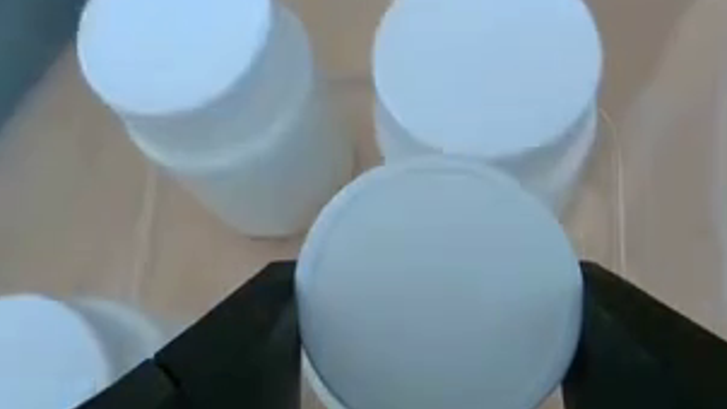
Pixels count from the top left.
Query: From this vantage point, how far off is the surface at (213,388)?
Result: 6.9 centimetres
Query: What's the spatial distance between the surface at (675,109) and the surface at (225,311)?
Result: 13.9 centimetres
Query: Determine whether the surface at (225,311) or the surface at (675,109) is closer to the camera.
Result: the surface at (225,311)
Query: Would you say the surface at (682,3) is behind the surface at (400,114), depth-wise, from the camera's view?
Result: yes
